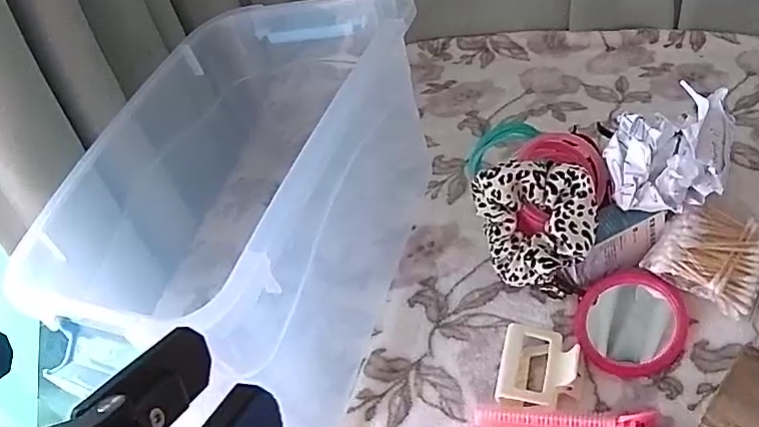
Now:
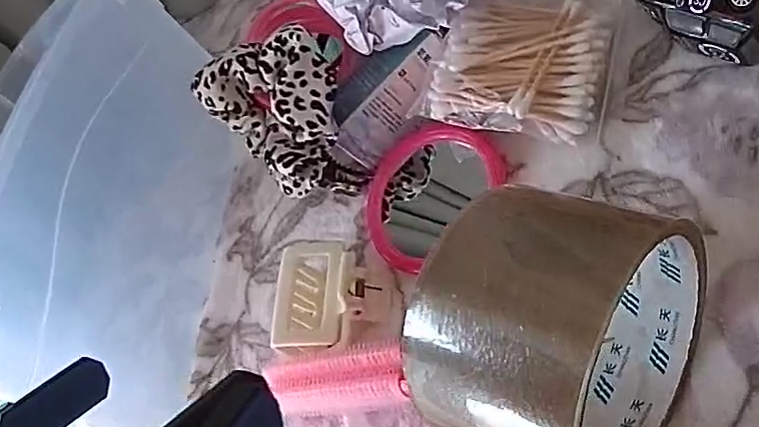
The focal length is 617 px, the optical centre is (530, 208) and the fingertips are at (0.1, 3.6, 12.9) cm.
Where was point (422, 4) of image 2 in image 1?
[676, 194]
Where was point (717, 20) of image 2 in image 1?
out of view
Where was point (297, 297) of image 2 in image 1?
[523, 364]
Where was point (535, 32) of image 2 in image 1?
[730, 236]
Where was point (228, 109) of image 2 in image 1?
[505, 205]
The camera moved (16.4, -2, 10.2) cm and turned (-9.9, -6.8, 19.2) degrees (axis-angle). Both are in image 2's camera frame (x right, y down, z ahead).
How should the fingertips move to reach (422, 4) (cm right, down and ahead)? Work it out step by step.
Match in image 1: (676, 194)
Lens distortion: small
Corrected for the turn = (676, 194) rotated by (9.9, 6.8, -19.2) degrees = (728, 22)
Disparity in x = 728 − 422 = 306 px
Pixels from centre = 728 − 530 = 198 px
Depth = (focal length × move right − pixels from centre × move ahead) / disparity = (617 × 16.4 − 198 × 10.2) / 306 = (10118.8 − 2019.6) / 306 = 8099.2 / 306 = 26.5 cm
Right of the camera ≈ -4.9 cm
Down from the camera ≈ -9.2 cm
Offset = (right, down, depth) − fingertips = (-4.9, -9.2, 26.5) − (0.1, 3.6, 12.9) = (-5.0, -12.8, 13.6) cm
Would the fingertips close on that exact spot? no
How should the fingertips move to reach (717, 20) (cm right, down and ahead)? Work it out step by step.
Match in image 1: out of view, so can't triangulate
Estimated depth ≈ 23.4 cm
Right of the camera ≈ 7.6 cm
Down from the camera ≈ -7.6 cm
Offset = (right, down, depth) − fingertips = (7.6, -7.6, 23.4) − (0.1, 3.6, 12.9) = (7.5, -11.2, 10.5) cm
Would the fingertips close on that exact spot? no
